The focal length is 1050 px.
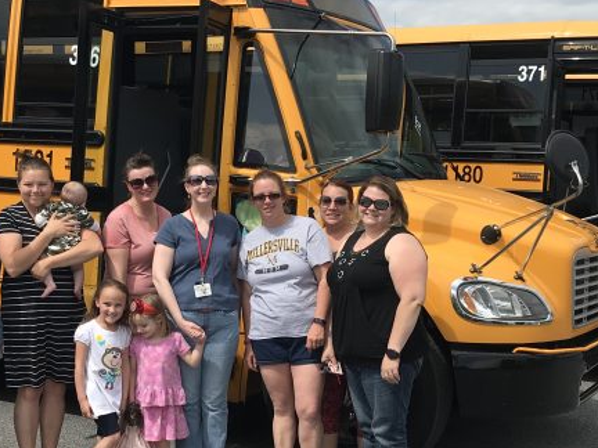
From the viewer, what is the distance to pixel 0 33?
6848 mm

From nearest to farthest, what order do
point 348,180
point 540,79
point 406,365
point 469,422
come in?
point 406,365, point 348,180, point 469,422, point 540,79

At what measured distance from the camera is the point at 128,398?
200 inches

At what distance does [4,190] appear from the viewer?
22.1 ft

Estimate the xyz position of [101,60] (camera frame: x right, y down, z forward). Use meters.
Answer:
(-1.19, -0.99, 6.25)

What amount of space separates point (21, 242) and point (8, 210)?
0.67ft

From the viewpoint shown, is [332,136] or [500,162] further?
[500,162]

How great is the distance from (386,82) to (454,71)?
4.92 m

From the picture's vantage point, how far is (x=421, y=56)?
1050 centimetres

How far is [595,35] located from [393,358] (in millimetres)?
5701

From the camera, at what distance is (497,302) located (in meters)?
5.38

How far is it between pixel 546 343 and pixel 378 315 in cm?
121

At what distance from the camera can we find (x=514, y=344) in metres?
5.36

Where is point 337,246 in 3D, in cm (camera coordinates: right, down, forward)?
(19, 12, 532)

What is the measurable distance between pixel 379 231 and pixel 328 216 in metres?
0.46

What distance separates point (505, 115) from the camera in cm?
999

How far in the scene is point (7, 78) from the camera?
6.77 metres

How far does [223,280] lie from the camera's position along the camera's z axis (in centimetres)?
511

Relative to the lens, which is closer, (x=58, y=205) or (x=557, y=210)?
(x=58, y=205)

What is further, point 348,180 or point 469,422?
point 469,422

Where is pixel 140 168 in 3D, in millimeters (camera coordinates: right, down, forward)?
(-785, -278, 5152)

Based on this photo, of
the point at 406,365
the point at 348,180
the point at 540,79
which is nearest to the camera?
the point at 406,365

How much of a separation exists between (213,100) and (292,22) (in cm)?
65
